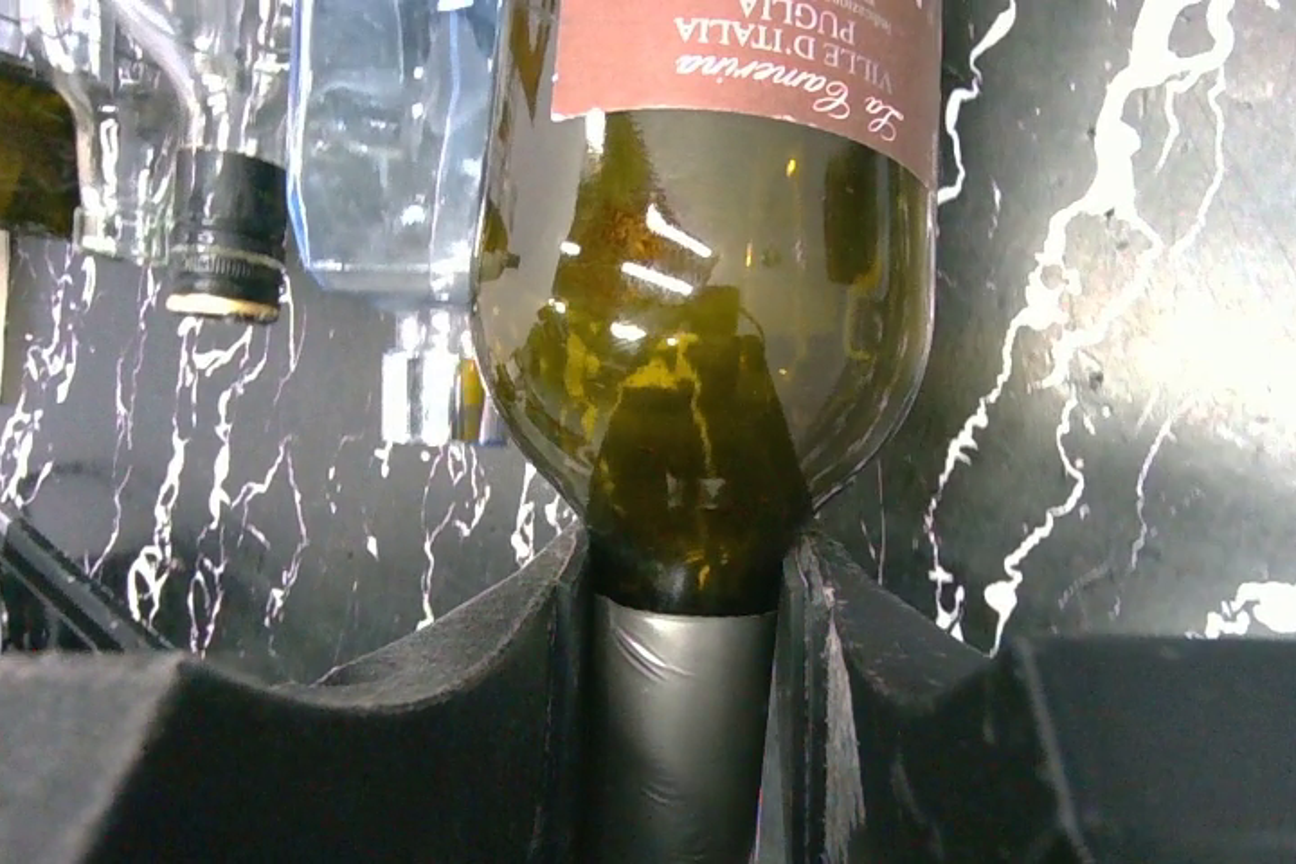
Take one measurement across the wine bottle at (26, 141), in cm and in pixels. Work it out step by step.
Real size ≈ 6.5 cm
Edge pixels: (26, 231), (27, 71)
Size in the image = √((27 − 26)² + (231 − 71)²) = 160 px
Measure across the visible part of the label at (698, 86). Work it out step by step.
Real size ≈ 5.5 cm
Edge pixels: (555, 82), (939, 93)
Size in the image = √((939 − 555)² + (93 − 82)²) = 384 px
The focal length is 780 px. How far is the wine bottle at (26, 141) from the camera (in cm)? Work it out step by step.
Depth = focal length × real size ÷ size in the image = 780 × 6.5 ÷ 160 = 31.7 cm
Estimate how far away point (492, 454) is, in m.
0.258
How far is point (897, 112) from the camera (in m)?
0.106
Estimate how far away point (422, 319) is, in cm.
18.7
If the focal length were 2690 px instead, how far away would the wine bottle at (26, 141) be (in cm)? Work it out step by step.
Depth = focal length × real size ÷ size in the image = 2690 × 6.5 ÷ 160 = 109.3 cm
